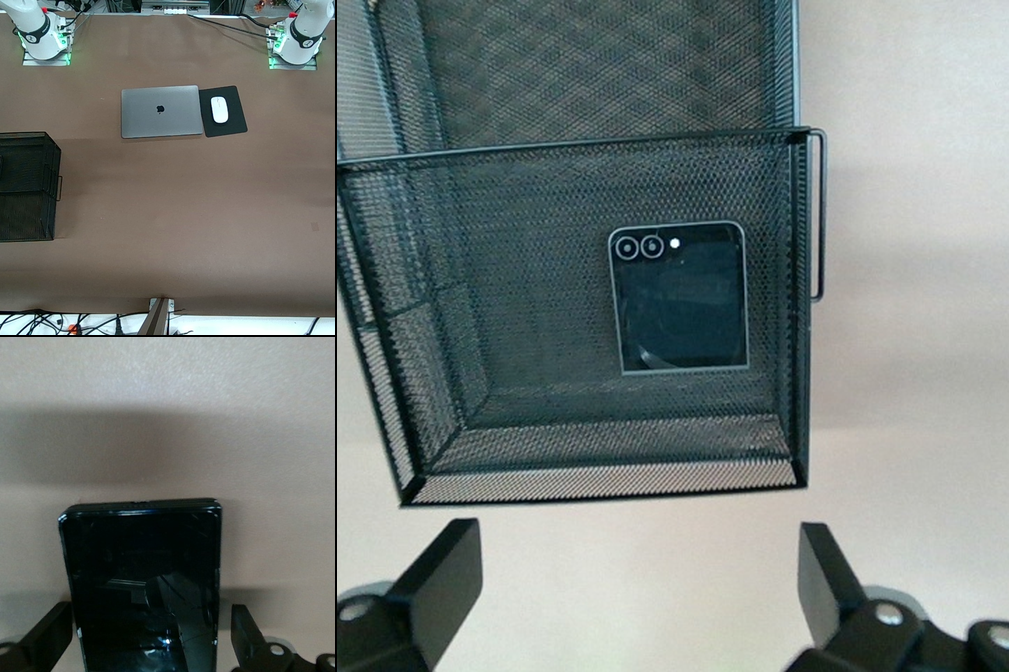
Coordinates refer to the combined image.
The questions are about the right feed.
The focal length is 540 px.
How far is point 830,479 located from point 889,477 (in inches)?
2.09

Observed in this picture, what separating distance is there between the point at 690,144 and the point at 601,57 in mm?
164

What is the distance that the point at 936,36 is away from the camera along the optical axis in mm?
372

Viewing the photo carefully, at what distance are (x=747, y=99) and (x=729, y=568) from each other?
420 mm

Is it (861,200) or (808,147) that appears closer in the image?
(808,147)

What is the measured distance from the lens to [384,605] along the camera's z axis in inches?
4.34

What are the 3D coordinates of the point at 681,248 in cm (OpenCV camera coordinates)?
(0.5, -4.6, 28.3)

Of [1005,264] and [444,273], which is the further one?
[1005,264]

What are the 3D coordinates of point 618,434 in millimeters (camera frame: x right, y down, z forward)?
(-38, 69, 381)

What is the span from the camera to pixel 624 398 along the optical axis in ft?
1.448

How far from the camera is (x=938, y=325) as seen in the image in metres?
0.438

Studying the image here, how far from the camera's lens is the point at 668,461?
34.4 cm

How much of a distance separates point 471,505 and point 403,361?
0.319 ft

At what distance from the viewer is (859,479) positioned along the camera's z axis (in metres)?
0.487

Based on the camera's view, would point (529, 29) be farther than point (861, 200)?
No

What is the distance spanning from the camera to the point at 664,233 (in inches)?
11.06

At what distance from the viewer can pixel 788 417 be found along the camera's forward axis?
33.3 cm
